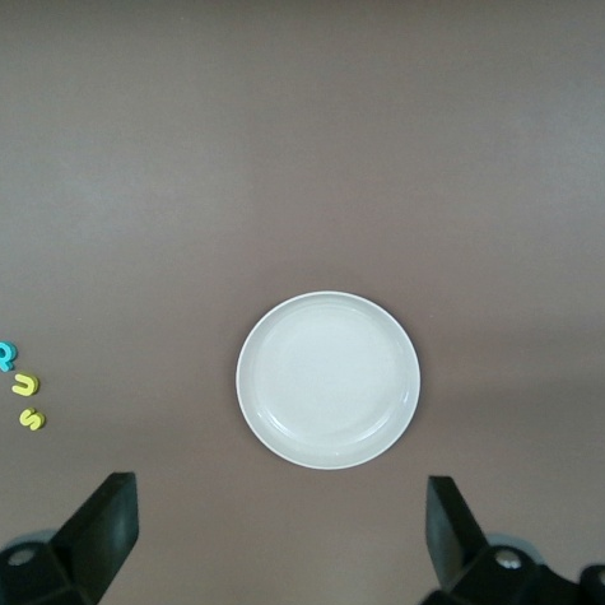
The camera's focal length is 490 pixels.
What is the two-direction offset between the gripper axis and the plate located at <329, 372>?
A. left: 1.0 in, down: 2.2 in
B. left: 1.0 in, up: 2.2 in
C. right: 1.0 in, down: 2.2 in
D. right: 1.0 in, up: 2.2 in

C. right: 1.0 in, down: 2.2 in

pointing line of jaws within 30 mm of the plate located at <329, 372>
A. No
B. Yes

A. No

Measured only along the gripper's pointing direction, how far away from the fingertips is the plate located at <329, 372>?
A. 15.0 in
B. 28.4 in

A. 15.0 in

